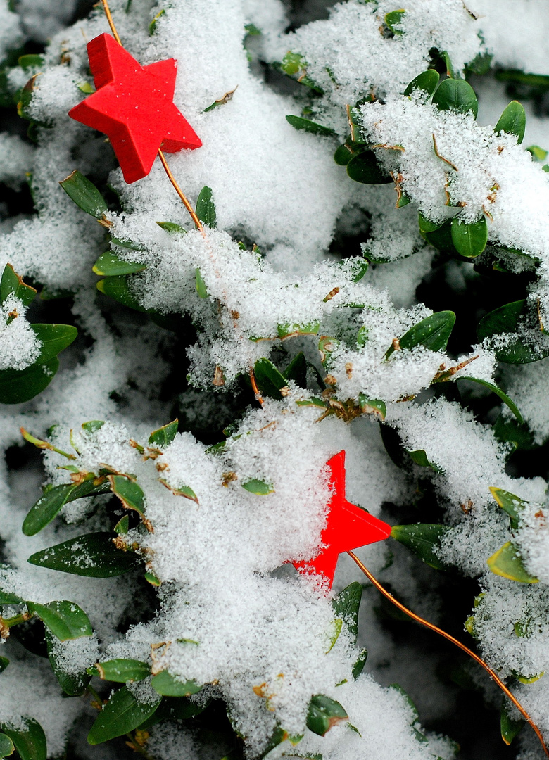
Looking at this photo, what's the depth of the red star ornament @ column 134, row 107?
=> 159 mm
How far back from the lens is the green leaf @ column 86, row 557?
=> 162 mm
depth from camera for pixel column 428, row 502
=> 174 mm
